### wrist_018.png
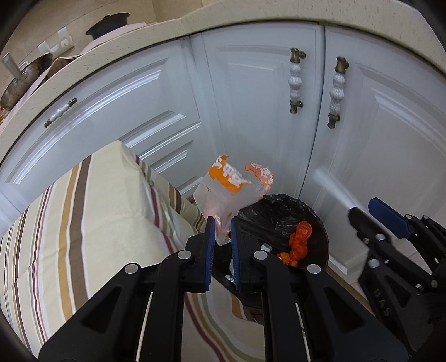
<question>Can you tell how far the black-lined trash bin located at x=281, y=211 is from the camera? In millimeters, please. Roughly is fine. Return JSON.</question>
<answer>{"result_mm": 431}</answer>
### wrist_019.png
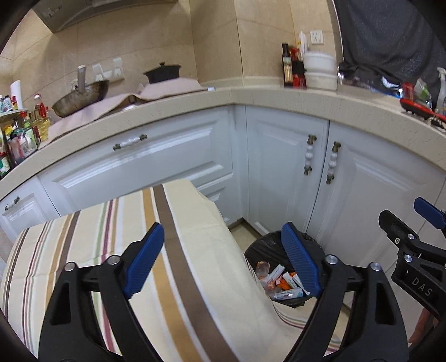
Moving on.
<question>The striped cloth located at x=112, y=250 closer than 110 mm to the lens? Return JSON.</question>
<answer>{"result": false}</answer>
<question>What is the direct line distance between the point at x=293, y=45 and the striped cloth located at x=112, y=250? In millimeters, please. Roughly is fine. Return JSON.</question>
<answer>{"result_mm": 1257}</answer>
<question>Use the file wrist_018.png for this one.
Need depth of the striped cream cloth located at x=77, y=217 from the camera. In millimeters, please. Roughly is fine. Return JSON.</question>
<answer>{"result_mm": 172}</answer>
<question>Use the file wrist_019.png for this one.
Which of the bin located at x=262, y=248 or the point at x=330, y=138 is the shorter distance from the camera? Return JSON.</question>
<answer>{"result": "point at x=330, y=138"}</answer>
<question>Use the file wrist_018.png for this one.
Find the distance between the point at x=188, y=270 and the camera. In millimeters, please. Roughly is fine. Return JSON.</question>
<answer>{"result_mm": 71}</answer>
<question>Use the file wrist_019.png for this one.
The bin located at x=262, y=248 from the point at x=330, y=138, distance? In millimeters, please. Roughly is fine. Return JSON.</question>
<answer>{"result_mm": 397}</answer>
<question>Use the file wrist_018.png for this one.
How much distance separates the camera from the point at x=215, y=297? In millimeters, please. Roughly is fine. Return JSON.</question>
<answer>{"result_mm": 185}</answer>
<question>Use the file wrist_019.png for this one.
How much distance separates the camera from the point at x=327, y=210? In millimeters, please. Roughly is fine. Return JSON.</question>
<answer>{"result_mm": 452}</answer>
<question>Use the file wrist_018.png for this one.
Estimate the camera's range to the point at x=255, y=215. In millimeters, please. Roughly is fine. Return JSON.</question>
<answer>{"result_mm": 429}</answer>
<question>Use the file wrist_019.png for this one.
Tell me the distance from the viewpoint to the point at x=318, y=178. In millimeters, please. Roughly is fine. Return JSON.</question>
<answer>{"result_mm": 445}</answer>
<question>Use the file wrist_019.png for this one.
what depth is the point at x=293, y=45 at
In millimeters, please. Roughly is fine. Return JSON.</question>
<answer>{"result_mm": 745}</answer>
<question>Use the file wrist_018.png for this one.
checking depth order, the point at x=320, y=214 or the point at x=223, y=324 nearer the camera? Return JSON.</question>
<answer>{"result": "point at x=223, y=324"}</answer>
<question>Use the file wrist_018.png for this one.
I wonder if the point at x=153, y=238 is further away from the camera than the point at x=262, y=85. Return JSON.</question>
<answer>{"result": false}</answer>
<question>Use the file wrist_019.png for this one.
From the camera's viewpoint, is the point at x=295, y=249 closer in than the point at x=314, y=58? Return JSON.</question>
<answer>{"result": true}</answer>
